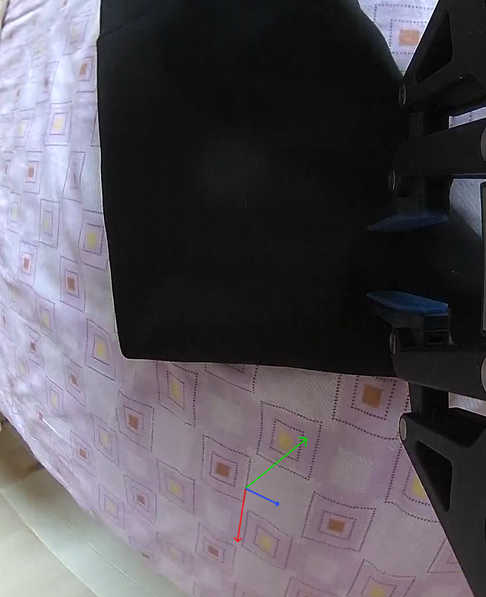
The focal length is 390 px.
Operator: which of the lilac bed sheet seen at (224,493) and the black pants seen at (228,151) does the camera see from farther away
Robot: the lilac bed sheet
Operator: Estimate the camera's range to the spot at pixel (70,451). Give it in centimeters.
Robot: 35.9 cm
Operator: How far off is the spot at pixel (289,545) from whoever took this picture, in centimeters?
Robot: 21.5 cm
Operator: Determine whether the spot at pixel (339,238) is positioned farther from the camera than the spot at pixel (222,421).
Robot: no
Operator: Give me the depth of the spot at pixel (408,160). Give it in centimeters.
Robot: 8.4 cm
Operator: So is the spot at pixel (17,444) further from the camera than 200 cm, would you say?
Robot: no
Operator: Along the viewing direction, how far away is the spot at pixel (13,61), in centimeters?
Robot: 35.1 cm
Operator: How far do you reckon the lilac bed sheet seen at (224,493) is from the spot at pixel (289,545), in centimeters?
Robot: 5.6 cm
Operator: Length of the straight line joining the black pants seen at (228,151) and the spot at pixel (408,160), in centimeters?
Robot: 11.0 cm
